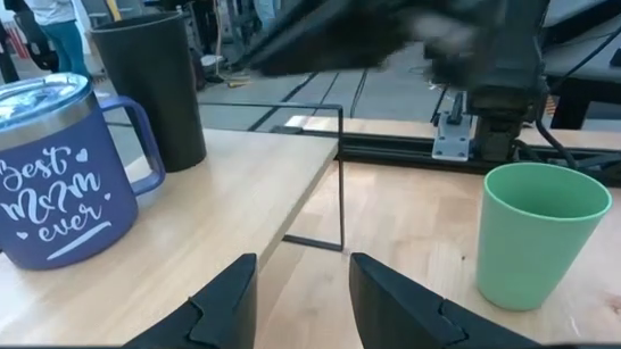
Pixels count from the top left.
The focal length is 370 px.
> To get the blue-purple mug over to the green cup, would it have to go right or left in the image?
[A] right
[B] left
[A]
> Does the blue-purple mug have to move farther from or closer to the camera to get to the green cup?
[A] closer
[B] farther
[B]
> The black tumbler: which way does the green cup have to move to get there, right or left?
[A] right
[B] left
[B]
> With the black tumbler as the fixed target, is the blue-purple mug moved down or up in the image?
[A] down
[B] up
[B]
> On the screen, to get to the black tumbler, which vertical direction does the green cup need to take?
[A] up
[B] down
[A]
